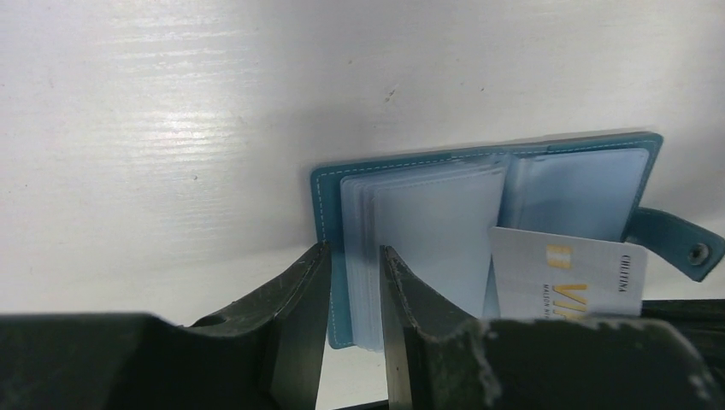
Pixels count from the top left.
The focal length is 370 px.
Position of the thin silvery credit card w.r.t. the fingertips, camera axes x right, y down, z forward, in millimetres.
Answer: 85, 11, -1
